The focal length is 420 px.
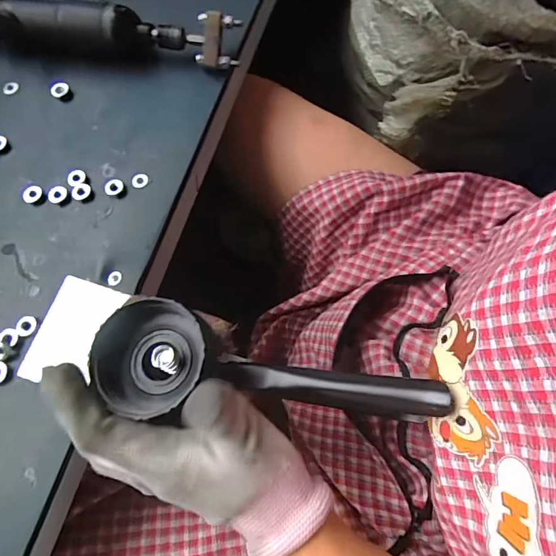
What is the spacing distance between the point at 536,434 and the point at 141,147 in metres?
0.329

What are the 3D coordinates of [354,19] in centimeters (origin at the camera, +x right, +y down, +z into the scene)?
(8.7, -29.6, 47.0)

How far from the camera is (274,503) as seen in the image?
218 mm

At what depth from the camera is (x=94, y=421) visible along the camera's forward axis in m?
0.205

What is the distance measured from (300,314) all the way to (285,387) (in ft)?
0.599

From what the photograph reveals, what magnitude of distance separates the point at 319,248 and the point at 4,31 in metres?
0.339

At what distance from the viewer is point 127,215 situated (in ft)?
1.061

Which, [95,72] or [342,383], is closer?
[342,383]

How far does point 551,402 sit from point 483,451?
4.9 cm

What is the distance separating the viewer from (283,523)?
21.7 centimetres

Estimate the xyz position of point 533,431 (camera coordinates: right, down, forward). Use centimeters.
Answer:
(11.5, 6.9, 19.1)

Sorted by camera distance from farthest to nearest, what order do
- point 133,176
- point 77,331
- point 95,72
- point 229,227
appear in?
point 229,227, point 95,72, point 133,176, point 77,331

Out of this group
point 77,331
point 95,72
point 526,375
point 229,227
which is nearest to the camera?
point 526,375

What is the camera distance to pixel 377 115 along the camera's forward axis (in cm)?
54.1

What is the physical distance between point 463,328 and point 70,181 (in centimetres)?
30.3

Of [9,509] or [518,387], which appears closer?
[518,387]

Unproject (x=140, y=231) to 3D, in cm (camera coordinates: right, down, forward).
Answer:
(-10.6, -3.6, 31.9)

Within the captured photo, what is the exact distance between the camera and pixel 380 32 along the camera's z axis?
438 mm

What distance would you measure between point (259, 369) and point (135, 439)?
0.086 m

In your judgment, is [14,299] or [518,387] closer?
[518,387]

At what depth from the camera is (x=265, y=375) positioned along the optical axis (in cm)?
26.3

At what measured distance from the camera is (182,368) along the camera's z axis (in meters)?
0.246

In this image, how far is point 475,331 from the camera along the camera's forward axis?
21.2cm
